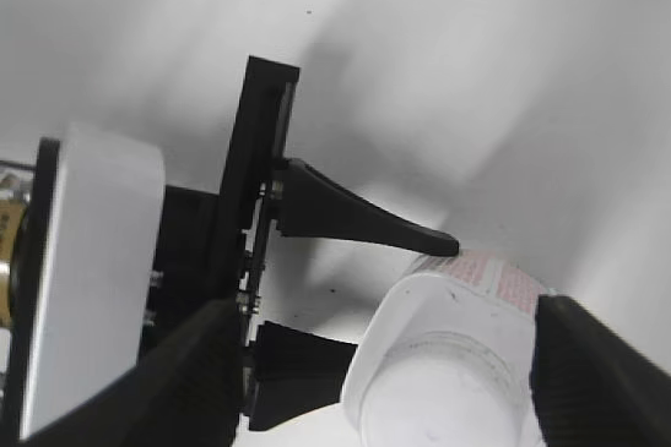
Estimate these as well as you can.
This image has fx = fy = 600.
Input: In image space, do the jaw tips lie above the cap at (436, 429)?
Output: yes
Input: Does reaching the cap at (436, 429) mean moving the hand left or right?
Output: right
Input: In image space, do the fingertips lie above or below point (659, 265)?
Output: below
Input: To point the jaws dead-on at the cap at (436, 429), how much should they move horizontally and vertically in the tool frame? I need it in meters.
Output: right by 0.011, down by 0.030
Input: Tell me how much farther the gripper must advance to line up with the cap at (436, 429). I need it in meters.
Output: 0.008
